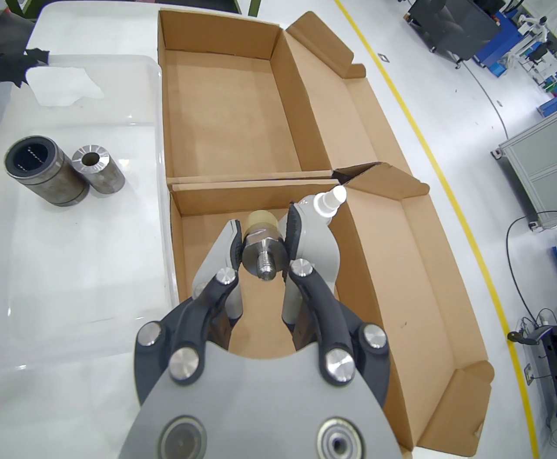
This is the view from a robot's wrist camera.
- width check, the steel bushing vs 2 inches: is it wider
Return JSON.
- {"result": false}
